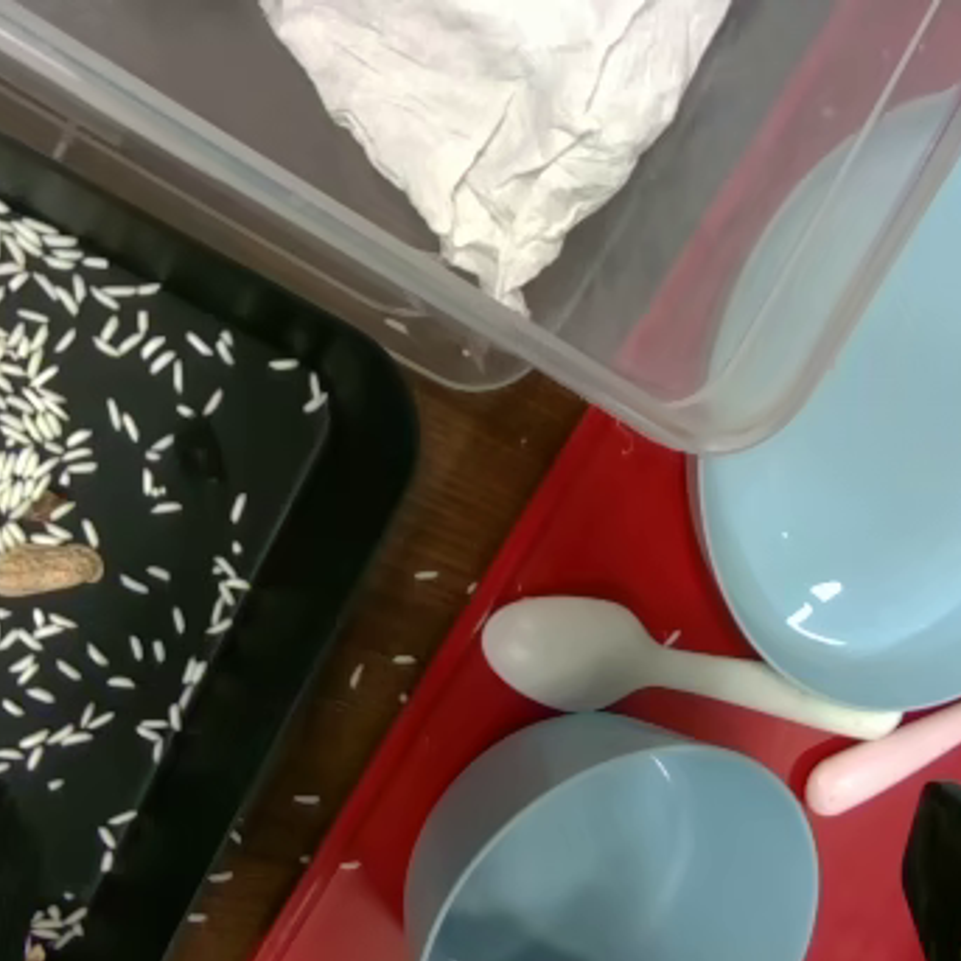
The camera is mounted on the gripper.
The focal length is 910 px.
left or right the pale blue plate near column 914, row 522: right
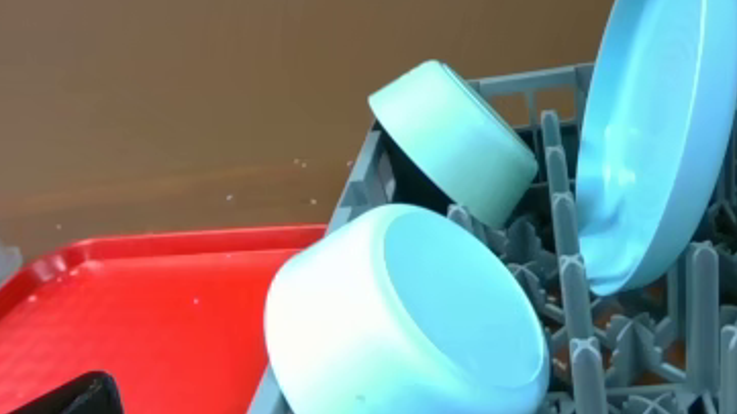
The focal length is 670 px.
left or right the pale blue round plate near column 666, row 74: right
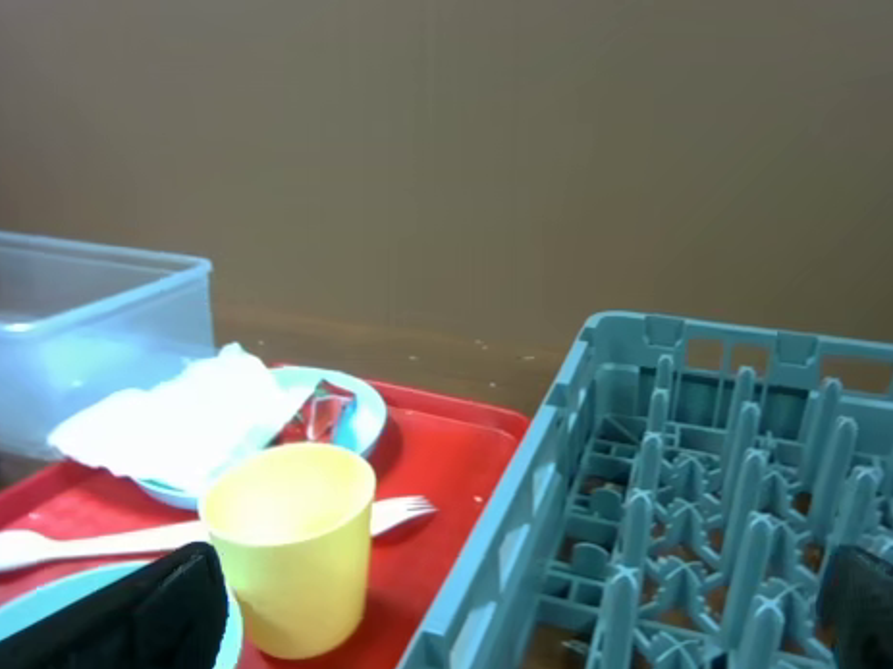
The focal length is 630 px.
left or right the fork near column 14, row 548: left
